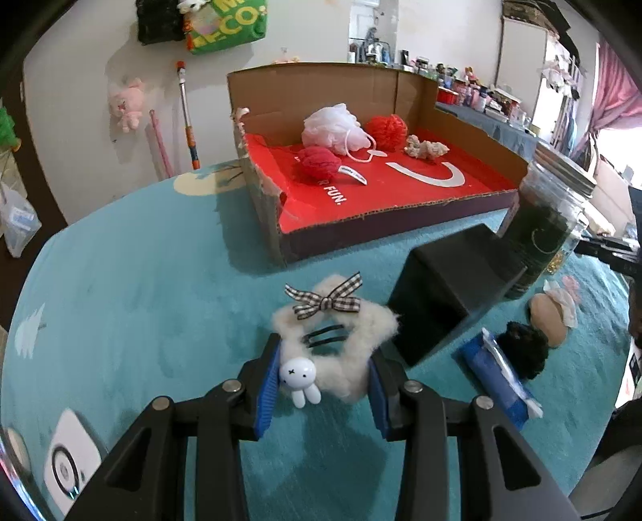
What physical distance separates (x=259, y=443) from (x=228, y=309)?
90 mm

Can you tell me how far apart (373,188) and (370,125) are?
0.562 feet

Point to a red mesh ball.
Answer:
[386, 127]

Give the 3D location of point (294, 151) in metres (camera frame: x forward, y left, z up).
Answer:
(0.326, 0.040, 0.186)

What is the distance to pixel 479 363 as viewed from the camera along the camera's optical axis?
0.402 ft

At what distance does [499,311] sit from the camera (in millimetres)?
159

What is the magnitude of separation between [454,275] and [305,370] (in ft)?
0.246

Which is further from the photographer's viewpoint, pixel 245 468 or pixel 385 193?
pixel 385 193

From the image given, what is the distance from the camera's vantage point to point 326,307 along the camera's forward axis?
0.368 ft

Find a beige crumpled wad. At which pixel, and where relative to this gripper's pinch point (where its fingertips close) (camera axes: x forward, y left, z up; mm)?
[425,148], offset (185, -159, 235)

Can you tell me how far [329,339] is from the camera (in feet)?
0.371

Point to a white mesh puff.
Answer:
(332,128)

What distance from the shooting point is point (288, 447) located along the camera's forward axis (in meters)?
0.105

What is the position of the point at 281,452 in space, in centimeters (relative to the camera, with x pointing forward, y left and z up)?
(10.3, 2.1, -9.0)

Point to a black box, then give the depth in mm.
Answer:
[449, 292], 91 mm

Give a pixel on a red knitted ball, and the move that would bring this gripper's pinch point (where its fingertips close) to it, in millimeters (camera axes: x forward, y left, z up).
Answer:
(318, 162), offset (114, 3, 160)

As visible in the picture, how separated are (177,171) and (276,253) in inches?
47.09

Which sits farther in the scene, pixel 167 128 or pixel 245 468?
pixel 167 128

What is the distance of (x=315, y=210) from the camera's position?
0.716ft

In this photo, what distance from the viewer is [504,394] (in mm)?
106

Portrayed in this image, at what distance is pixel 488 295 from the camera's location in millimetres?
90

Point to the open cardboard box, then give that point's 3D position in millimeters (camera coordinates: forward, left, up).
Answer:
(321, 83), at (285, 1, 292)

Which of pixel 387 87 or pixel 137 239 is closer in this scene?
pixel 137 239
